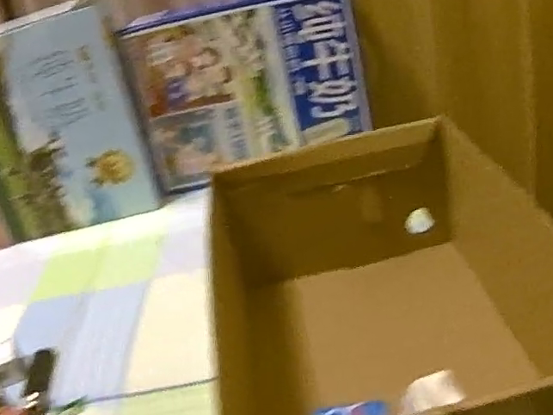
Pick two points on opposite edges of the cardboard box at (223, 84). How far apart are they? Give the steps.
Real size ≈ 27.6 cm
Endpoints: (141, 110), (357, 44)
Apparent size = √((357 - 141)² + (110 - 44)²) = 226 px
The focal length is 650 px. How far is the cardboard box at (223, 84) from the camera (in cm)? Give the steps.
Distance from the camera = focal length · real size / apparent size = 650 · 27.6 / 226 = 79.4 cm
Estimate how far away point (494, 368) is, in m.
0.448
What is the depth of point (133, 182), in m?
0.794
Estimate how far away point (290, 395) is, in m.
0.481
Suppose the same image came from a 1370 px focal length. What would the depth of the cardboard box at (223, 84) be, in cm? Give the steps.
Distance from the camera = focal length · real size / apparent size = 1370 · 27.6 / 226 = 167.3 cm
